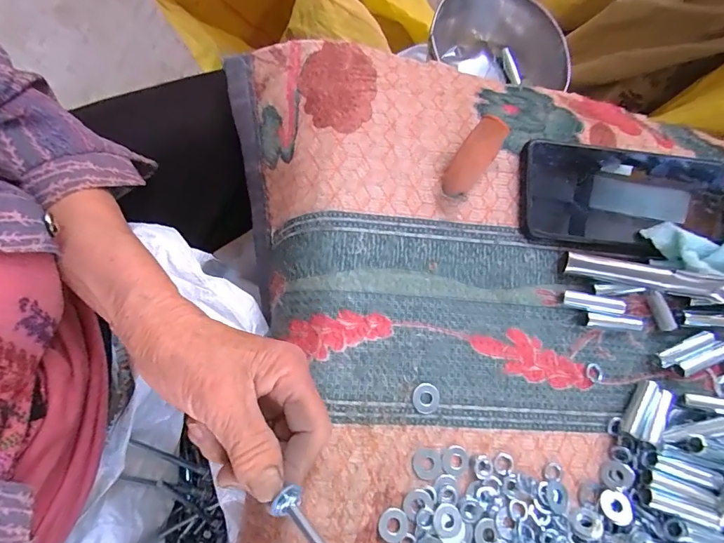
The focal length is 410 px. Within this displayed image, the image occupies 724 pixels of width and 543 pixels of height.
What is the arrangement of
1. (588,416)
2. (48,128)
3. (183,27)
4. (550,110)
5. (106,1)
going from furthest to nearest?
(106,1) → (183,27) → (550,110) → (588,416) → (48,128)

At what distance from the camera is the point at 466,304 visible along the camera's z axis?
0.949ft

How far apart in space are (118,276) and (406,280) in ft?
0.578

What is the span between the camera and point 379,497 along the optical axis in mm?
256

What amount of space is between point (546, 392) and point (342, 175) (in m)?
0.208

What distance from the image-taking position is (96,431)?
11.55 inches

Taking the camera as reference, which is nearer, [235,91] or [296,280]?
[296,280]

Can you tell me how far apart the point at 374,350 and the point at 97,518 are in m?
0.260

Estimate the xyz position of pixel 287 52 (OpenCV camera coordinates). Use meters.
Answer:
(-0.060, -0.177, 0.333)

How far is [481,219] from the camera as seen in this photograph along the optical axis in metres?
0.303

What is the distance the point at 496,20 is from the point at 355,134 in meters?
0.226

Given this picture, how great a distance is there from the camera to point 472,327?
0.286 metres

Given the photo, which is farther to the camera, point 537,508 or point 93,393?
point 93,393

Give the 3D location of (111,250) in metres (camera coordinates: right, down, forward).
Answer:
(-0.142, -0.012, 0.234)

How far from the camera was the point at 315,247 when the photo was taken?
285mm

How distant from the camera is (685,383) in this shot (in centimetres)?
29.7

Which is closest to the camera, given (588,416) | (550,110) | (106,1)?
(588,416)

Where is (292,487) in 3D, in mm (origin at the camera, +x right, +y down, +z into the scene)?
(-35, 108, 206)

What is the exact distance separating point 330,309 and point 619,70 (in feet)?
2.326

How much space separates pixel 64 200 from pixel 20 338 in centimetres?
8.0

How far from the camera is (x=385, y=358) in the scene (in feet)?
0.898

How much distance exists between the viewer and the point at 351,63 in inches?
12.66

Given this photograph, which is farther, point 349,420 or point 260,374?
point 349,420
